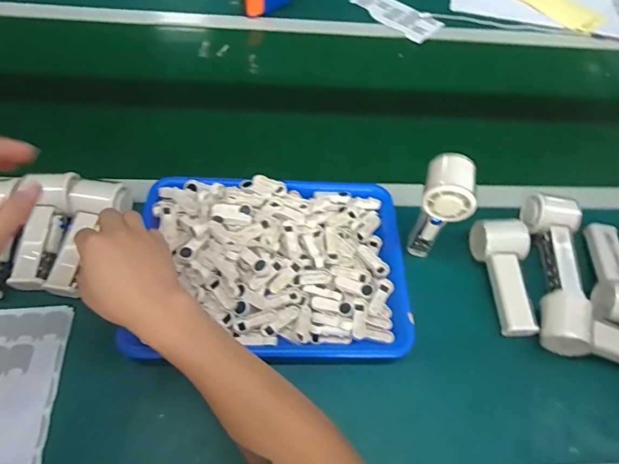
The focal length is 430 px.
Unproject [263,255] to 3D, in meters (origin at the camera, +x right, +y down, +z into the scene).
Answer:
(-0.058, 0.030, 0.540)

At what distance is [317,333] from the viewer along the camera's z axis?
0.504 meters

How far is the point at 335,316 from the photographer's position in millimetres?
513

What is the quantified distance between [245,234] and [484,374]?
0.350 metres

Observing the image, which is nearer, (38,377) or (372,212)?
(38,377)

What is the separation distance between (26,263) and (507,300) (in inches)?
22.86

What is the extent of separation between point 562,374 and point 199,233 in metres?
0.466

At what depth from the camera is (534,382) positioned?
51.2 cm

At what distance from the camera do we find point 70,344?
0.486 meters

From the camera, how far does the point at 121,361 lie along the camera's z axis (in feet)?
1.553

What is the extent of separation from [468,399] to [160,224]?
43.9 centimetres

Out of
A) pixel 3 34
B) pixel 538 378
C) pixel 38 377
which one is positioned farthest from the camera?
pixel 3 34

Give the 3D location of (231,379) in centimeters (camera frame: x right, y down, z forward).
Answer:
(-6.6, 12.5, 36.4)

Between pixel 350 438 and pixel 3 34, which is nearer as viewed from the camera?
pixel 350 438

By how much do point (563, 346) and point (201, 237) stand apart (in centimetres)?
45.0

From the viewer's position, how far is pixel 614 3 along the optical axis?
39.96 inches

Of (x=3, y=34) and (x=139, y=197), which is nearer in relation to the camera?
(x=139, y=197)

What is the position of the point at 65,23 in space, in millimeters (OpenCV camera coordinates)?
(-511, -436, 902)

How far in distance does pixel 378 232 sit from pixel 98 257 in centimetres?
36.0

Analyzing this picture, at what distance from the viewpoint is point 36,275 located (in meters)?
0.507

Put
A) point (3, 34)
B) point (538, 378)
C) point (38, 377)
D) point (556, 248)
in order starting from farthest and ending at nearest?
point (3, 34) > point (556, 248) > point (538, 378) > point (38, 377)

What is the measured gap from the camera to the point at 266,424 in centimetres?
36.1

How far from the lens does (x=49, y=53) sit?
36.62 inches
